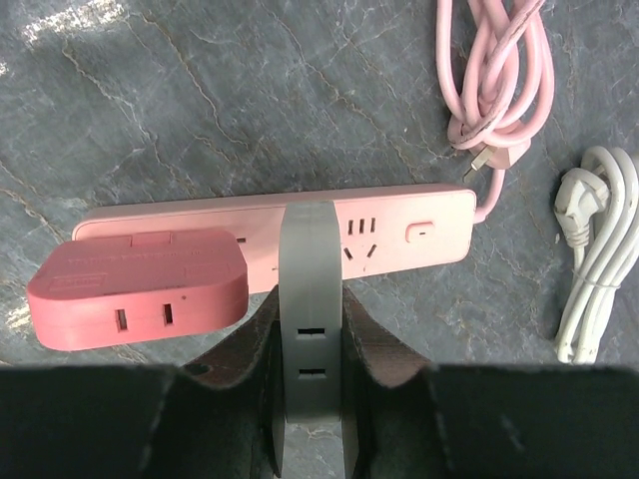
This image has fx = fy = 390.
Q: How far from the camera would you say the spot at column 239, row 271 is? Answer in a sentence.
A: The depth of the spot at column 239, row 271 is 13.0 centimetres.
Q: Straight-line distance, the spot at column 34, row 360 to the spot at column 616, row 152? Answer in a sentence.
A: The spot at column 34, row 360 and the spot at column 616, row 152 sit about 36.0 centimetres from each other.
Q: What's the depth to the spot at column 34, row 360? Answer in a sentence.
A: Seen from the camera, the spot at column 34, row 360 lies at a depth of 18.7 centimetres.
Q: Which of the spot at column 543, row 94 and the spot at column 616, row 152 is at the greater distance from the camera? Answer in a sentence.
A: Between the spot at column 543, row 94 and the spot at column 616, row 152, the one lying at greater depth is the spot at column 616, row 152.
Q: How distant is the spot at column 508, row 206 from the spot at column 543, row 94? Answer in a sentence.
A: In the real scene, the spot at column 543, row 94 and the spot at column 508, row 206 are separated by 9.4 centimetres, point to point.
